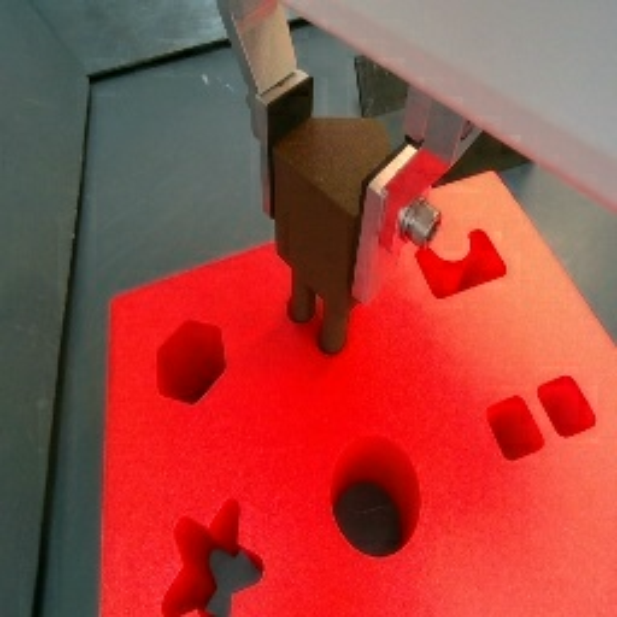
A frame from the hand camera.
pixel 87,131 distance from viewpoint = 35.4 centimetres
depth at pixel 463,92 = 6.6 centimetres
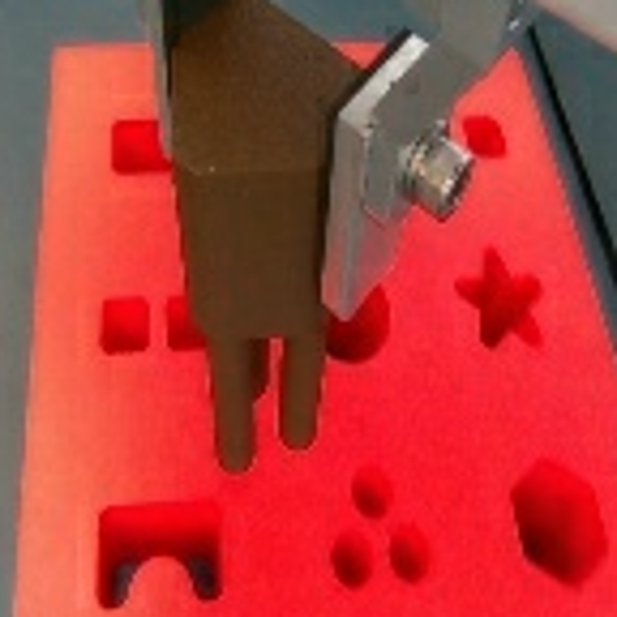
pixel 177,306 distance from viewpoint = 26.1 centimetres
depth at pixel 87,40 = 37.5 centimetres
